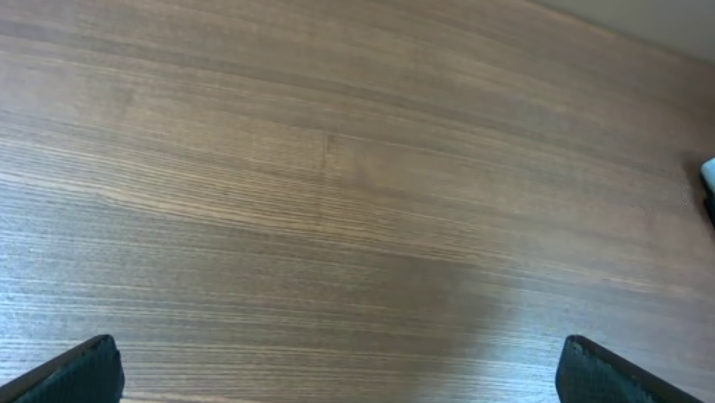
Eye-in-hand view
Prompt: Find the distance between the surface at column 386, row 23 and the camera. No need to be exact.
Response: ~48 cm

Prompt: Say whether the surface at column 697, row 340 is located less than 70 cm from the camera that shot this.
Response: Yes

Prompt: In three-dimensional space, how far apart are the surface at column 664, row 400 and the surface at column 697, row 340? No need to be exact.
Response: ~50 cm

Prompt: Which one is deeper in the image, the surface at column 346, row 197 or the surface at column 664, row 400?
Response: The surface at column 346, row 197

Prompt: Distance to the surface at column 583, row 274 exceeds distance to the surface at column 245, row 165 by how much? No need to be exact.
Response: ~8 cm

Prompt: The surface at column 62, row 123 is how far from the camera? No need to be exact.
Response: ~32 cm

